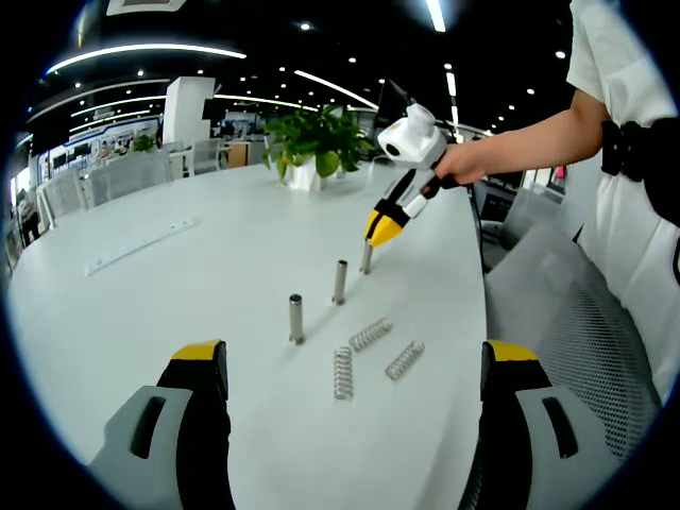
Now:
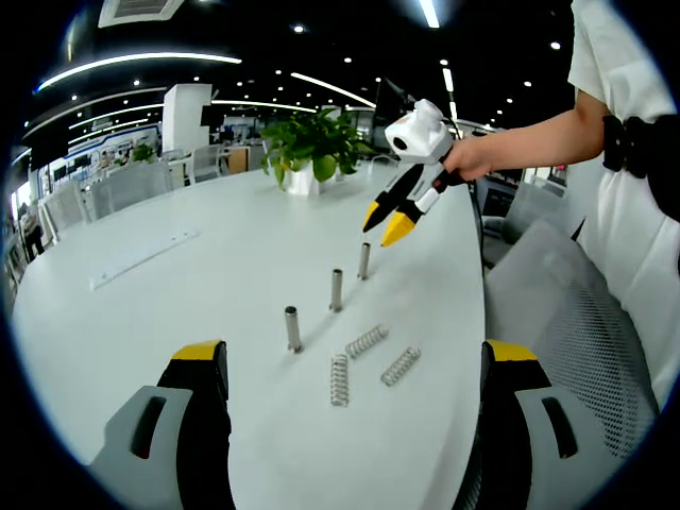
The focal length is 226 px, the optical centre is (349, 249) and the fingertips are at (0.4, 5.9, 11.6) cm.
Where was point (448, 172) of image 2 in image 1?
[440, 178]
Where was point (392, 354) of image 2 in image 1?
[396, 348]
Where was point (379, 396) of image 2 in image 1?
[383, 391]
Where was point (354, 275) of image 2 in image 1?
[356, 270]
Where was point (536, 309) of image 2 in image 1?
[535, 310]
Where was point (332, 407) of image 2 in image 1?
[335, 401]
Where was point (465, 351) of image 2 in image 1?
[467, 349]
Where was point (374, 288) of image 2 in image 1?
[376, 283]
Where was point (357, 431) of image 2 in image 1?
[361, 426]
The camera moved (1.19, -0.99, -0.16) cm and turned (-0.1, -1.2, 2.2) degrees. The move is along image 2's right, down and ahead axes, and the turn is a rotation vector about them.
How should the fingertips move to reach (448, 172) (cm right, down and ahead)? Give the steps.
Same point in image 1: (440, 178)
Lens distortion: too large to triangulate
Estimated depth ≈ 27.4 cm
Right of the camera ≈ 13.5 cm
Down from the camera ≈ -10.4 cm
From the fingertips = (right, down, depth) - fingertips = (13.5, -10.4, 27.4) - (0.4, 5.9, 11.6) = (13.1, -16.3, 15.8) cm
Between the fingers? no
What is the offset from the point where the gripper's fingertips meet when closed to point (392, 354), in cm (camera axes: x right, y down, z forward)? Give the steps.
Same point in image 1: (396, 348)
Lens distortion: small
With the camera's turn undone = (396, 348) rotated by (0.1, 1.2, -2.2) degrees = (405, 346)
Shift in x = 405 - 392 = 13 px
Pixels from centre = 405 - 349 = 56 px
Depth = (focal length · move right - pixels from centre · move ahead) / shift = (226 · 1.19 - 56 · (-0.16)) / 13 = (268.94 - (-8.96)) / 13 = 277.9 / 13 = 21.4 cm
Right of the camera ≈ 4.5 cm
Down from the camera ≈ 11.0 cm
From the fingertips = (right, down, depth) - fingertips = (4.5, 11.0, 21.4) - (0.4, 5.9, 11.6) = (4.1, 5.1, 9.8) cm
Between the fingers? no
